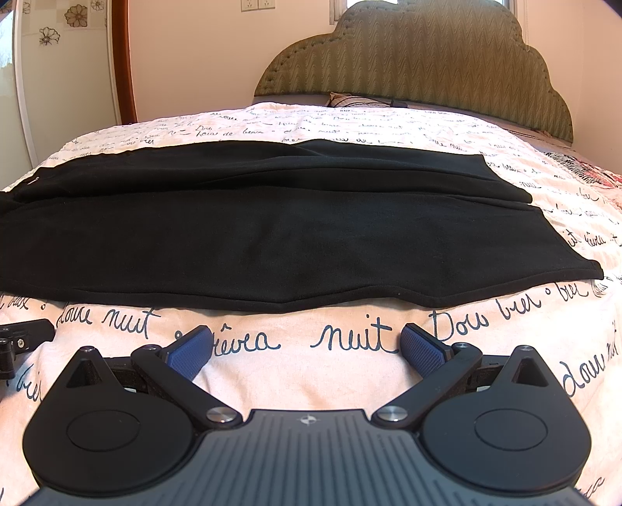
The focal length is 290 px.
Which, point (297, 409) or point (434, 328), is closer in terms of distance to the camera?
point (297, 409)

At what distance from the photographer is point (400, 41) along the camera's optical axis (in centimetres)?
106.7

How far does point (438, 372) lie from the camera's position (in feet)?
0.241

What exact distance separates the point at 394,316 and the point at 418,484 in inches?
4.63

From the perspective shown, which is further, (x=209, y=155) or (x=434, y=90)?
(x=434, y=90)

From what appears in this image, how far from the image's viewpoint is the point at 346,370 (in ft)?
0.415

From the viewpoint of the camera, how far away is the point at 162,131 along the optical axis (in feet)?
1.666

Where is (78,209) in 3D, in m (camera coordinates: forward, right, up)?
(0.227, -0.238, 0.055)

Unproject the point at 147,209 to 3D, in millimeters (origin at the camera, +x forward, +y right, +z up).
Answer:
(217, -137, 45)

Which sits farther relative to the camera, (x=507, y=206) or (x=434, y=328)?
(x=507, y=206)

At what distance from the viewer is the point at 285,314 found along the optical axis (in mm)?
153

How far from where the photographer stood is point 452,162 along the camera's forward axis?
0.324 m

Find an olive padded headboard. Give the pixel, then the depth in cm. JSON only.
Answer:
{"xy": [428, 55], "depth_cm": 109.8}

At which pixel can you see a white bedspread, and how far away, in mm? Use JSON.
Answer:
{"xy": [350, 370], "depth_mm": 126}

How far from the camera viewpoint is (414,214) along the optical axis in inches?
8.72

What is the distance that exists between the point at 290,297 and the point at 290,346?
0.027 metres

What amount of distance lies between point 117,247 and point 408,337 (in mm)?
199

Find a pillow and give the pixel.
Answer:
(362, 100)

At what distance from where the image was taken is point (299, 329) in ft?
0.477

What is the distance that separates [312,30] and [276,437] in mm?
1552
